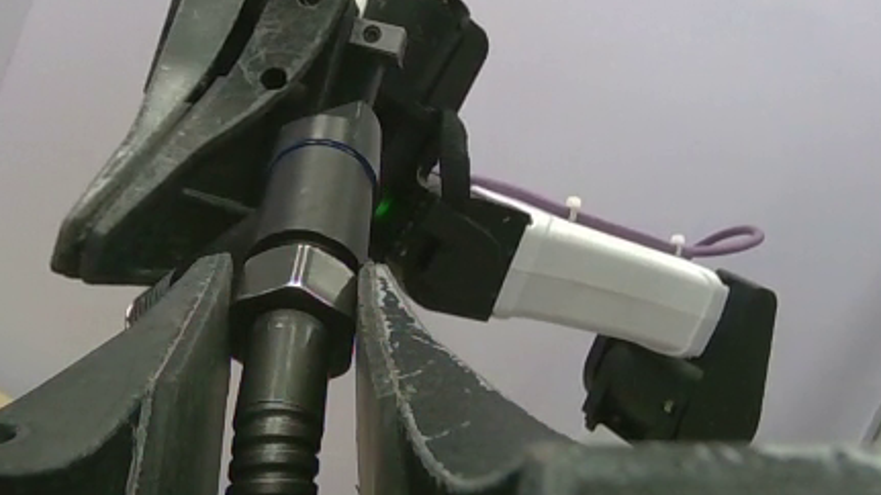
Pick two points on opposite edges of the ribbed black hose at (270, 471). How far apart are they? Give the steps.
Physical size ≈ 1.3 cm
Opposite edges: (229, 468), (315, 475)
Size in pixels = √((315 − 229)² + (475 − 468)²) = 86 px
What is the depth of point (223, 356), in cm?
12.7
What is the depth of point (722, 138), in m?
0.784
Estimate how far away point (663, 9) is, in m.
0.799
